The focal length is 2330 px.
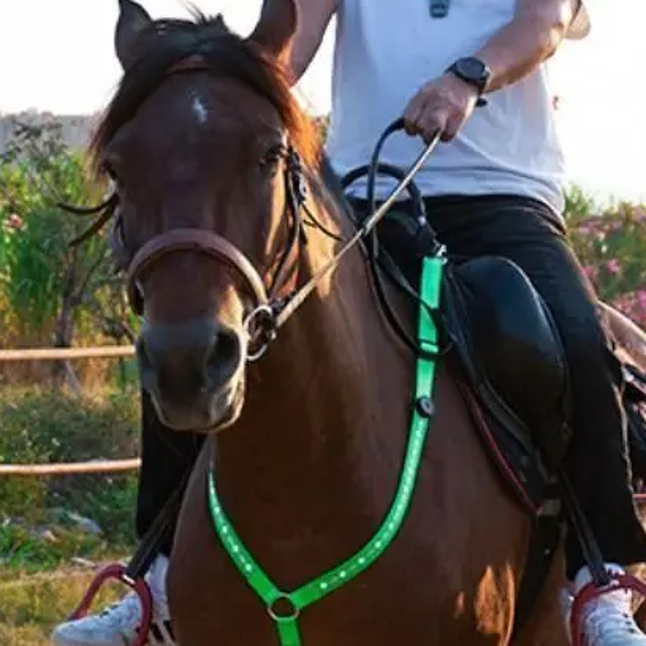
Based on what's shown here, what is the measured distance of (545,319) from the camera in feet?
16.6

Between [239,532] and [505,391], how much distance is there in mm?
833

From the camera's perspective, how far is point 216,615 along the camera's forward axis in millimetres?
4431

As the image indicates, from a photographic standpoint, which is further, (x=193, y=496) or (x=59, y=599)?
(x=59, y=599)

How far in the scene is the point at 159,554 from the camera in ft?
16.5

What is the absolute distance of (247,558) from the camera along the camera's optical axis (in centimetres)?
438

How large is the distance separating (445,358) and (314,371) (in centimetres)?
59

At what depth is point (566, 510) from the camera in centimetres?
514

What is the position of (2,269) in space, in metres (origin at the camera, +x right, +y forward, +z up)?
(-2.67, 19.61, 0.44)

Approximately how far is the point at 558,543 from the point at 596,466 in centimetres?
20

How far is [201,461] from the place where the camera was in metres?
4.68

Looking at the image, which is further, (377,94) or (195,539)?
(377,94)

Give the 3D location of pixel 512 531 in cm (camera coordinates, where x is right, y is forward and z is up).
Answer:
(40, 487, -44)

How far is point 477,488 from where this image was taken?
15.5ft

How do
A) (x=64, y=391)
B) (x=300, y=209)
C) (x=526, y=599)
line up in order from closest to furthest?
1. (x=300, y=209)
2. (x=526, y=599)
3. (x=64, y=391)

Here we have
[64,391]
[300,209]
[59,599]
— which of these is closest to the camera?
[300,209]

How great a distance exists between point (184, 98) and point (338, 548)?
943 millimetres

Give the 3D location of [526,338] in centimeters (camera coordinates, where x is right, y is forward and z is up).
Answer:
(43, 497, -3)

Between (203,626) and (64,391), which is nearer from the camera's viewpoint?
(203,626)

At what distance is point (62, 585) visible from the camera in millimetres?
11843

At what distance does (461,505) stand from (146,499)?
81 cm

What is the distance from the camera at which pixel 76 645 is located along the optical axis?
499 cm

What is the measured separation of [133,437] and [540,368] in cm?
997
